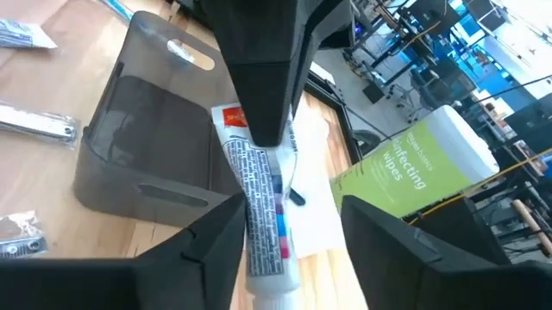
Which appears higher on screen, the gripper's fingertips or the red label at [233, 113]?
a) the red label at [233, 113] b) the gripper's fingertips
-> a
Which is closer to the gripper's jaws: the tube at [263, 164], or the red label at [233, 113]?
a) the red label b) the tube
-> b
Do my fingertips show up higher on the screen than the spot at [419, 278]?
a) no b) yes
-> b
